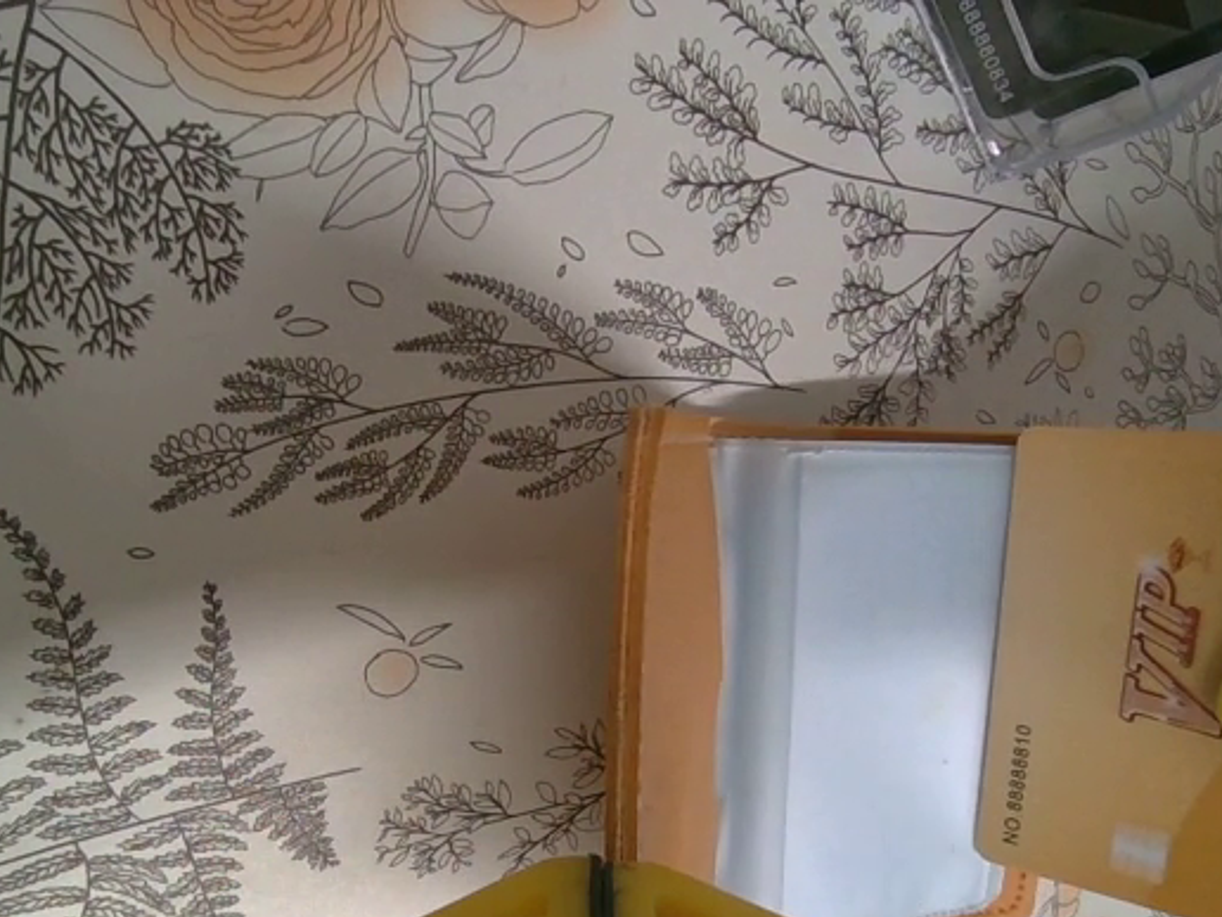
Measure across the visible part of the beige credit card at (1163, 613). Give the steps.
Actual span: about 8.2 cm
Edge pixels: (1151, 905), (1171, 436)
Apparent span = sqrt((1171 - 1151)^2 + (905 - 436)^2) = 469 px
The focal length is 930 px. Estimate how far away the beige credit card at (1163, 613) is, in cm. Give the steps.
Distance = focal length * actual span / apparent span = 930 * 8.2 / 469 = 16.3 cm
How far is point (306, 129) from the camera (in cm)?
12.9
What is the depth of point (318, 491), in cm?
13.8
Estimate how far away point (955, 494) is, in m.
0.168
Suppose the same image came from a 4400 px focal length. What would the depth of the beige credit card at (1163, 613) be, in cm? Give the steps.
Distance = focal length * actual span / apparent span = 4400 * 8.2 / 469 = 76.9 cm
